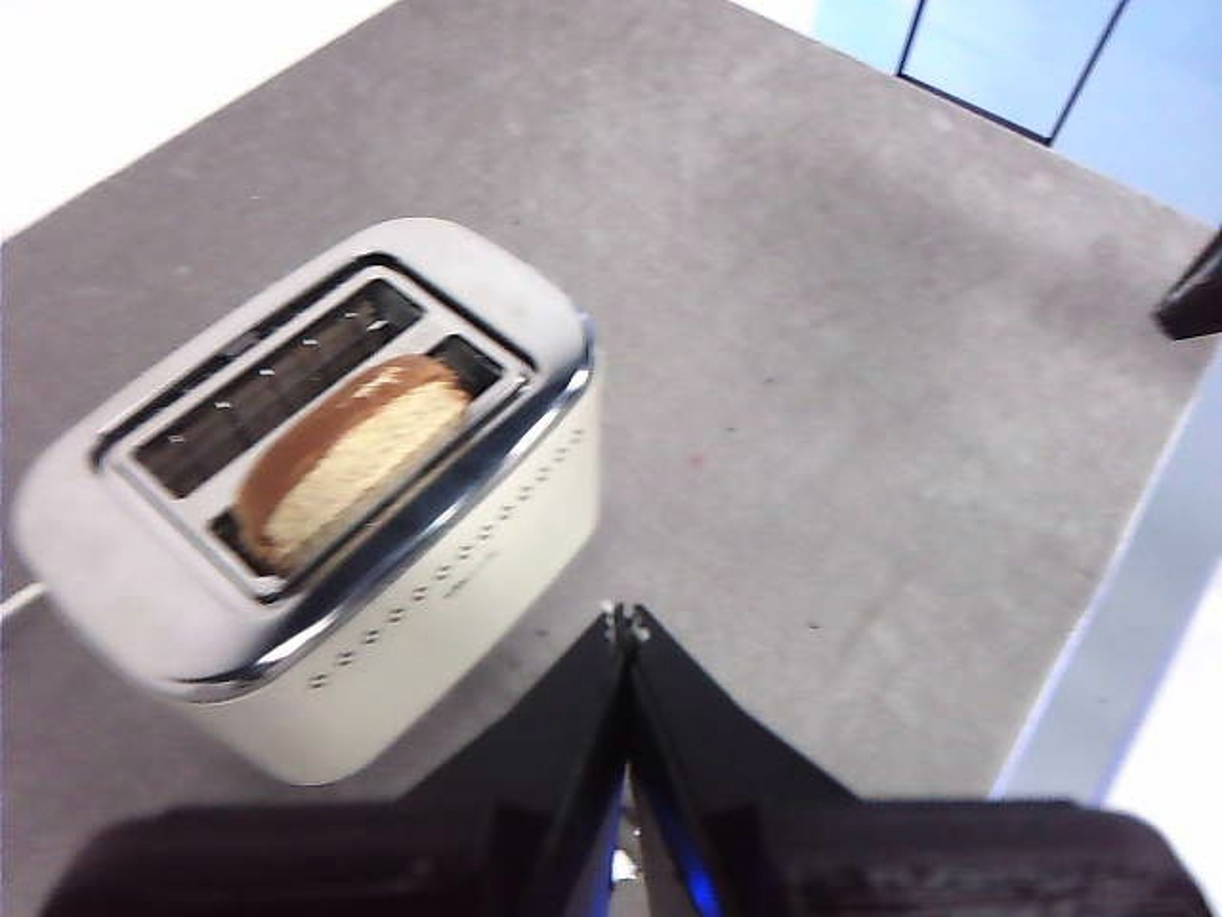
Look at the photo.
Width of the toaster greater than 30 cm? no
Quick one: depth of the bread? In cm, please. 34.6
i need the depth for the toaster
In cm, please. 34.5
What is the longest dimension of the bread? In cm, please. 10.6
